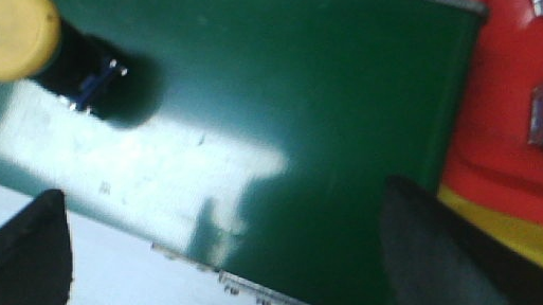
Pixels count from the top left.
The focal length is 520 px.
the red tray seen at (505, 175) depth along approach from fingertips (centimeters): 14.4
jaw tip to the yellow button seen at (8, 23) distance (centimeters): 10.9
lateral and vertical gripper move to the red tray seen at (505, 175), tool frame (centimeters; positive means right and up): 14.6, -7.2
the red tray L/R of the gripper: right
